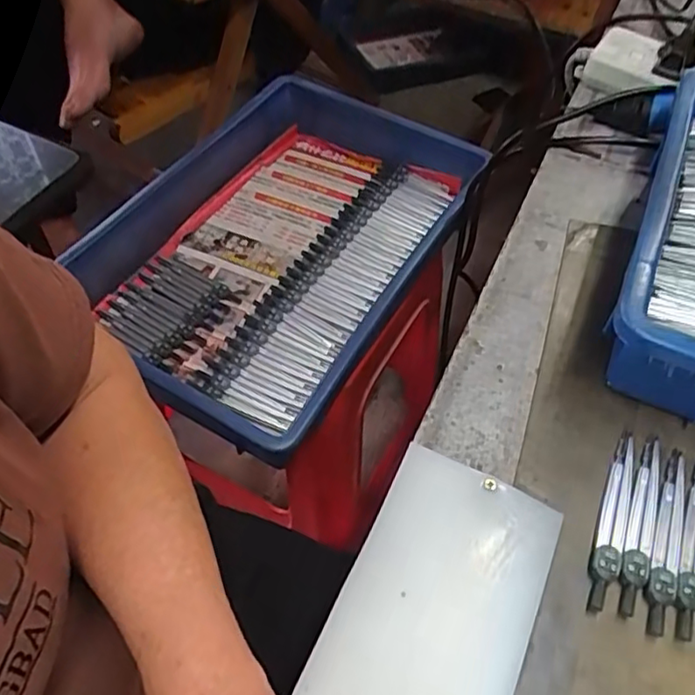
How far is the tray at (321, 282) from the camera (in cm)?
64.3
